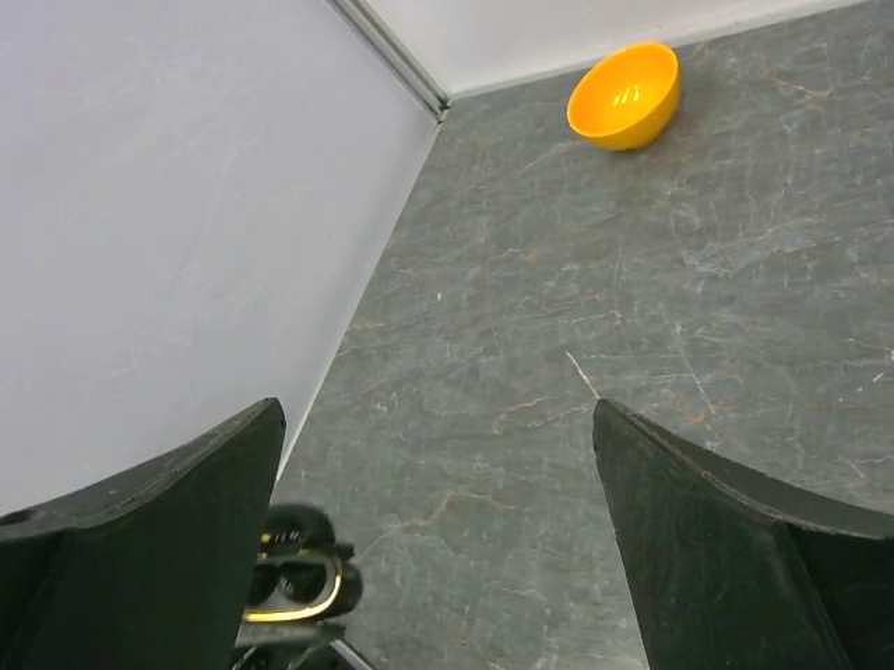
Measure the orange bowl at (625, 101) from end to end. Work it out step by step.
Real span ≈ 11.3 cm
Edges: (596, 142), (661, 45)
Apparent span = √((661 - 596)² + (142 - 45)²) = 117 px
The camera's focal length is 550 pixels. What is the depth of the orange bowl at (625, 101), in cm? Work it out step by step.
Depth = focal length · real span / apparent span = 550 · 11.3 / 117 = 53.1 cm
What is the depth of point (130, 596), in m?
0.077
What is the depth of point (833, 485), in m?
0.346
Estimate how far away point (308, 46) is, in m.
0.742
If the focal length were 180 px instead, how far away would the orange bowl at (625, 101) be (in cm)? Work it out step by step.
Depth = focal length · real span / apparent span = 180 · 11.3 / 117 = 17.4 cm
